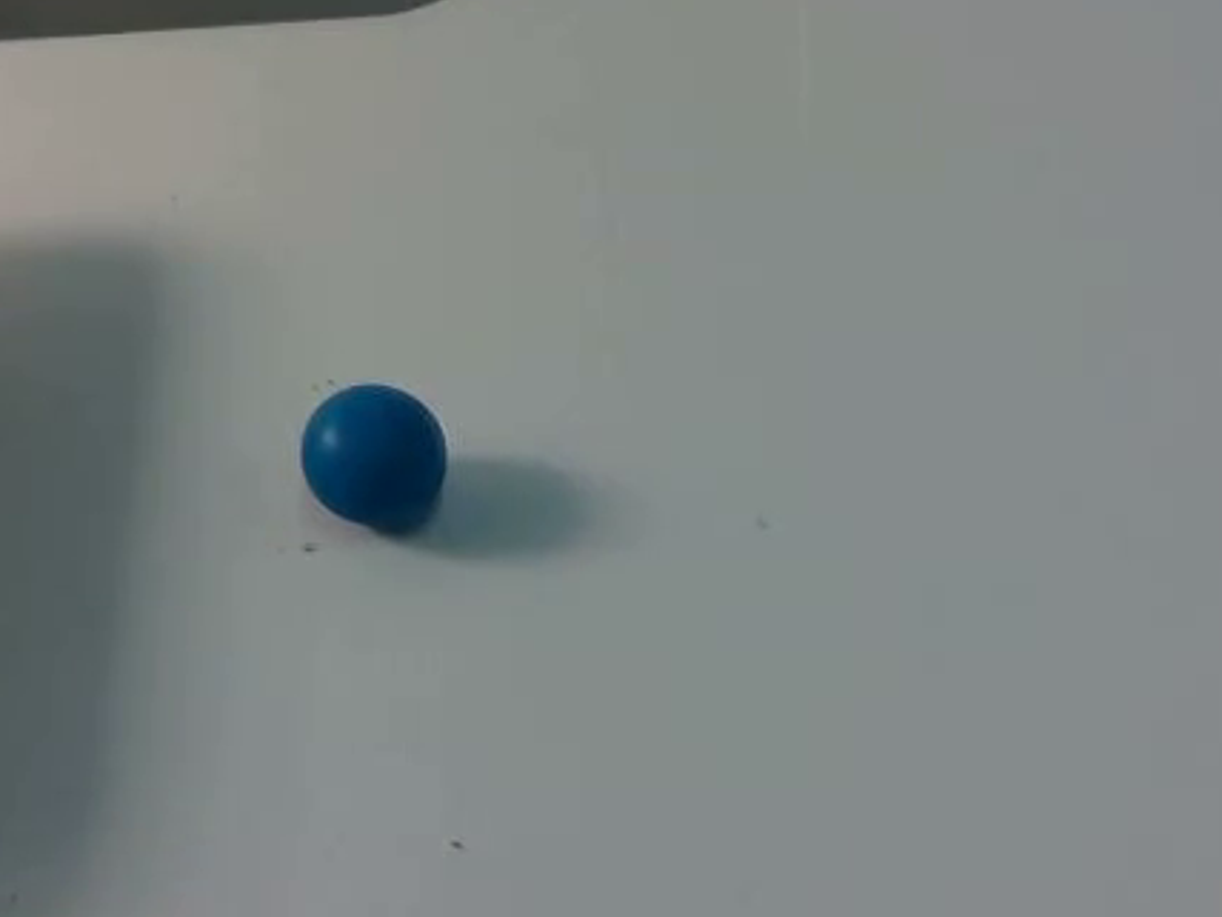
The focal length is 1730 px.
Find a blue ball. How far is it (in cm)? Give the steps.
Location: (375, 449)
Opposite edges: (305, 430), (439, 479)
Size in the image = √((439 − 305)² + (479 − 430)²) = 143 px
Actual size ≈ 4.2 cm
Distance from the camera = focal length × actual size / size in the image = 1730 × 4.2 / 143 = 50.8 cm
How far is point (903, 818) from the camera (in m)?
0.45
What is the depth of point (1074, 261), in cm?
58.6
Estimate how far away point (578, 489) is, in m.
0.54
